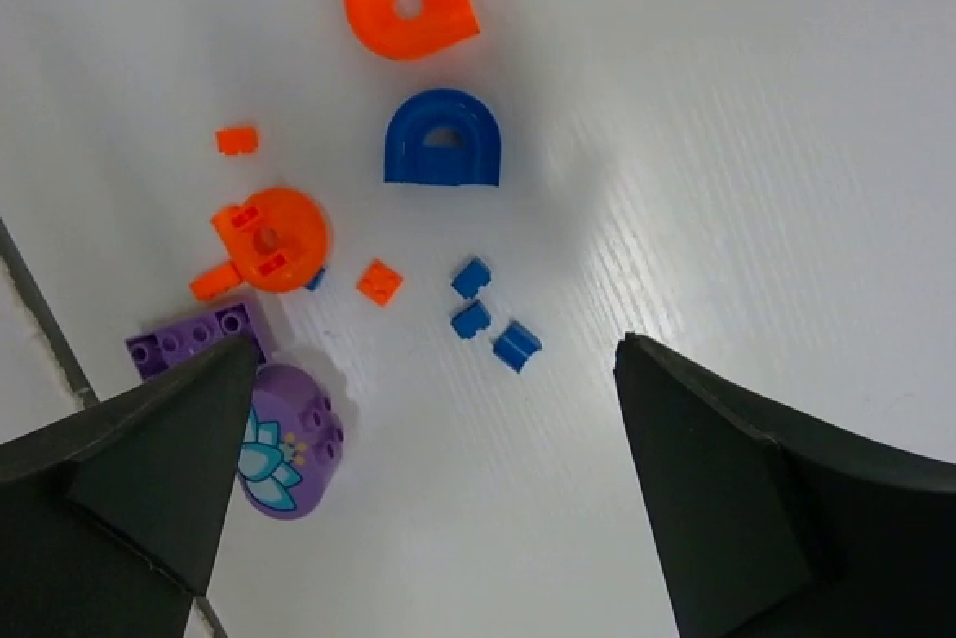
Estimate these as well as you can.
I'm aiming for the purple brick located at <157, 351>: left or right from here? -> left
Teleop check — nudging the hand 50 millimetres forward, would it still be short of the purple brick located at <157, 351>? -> yes
